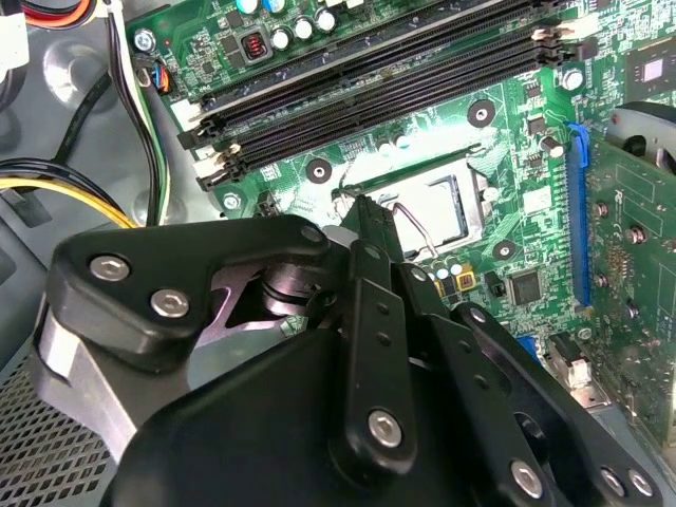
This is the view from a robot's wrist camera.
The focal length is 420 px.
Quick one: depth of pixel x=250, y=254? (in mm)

96 mm.

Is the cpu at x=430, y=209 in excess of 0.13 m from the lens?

Yes.

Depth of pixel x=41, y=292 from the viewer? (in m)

0.22 m.

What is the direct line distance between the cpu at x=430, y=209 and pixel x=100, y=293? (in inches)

6 in.

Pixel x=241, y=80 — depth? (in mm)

166 mm.

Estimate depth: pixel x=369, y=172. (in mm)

192 mm.

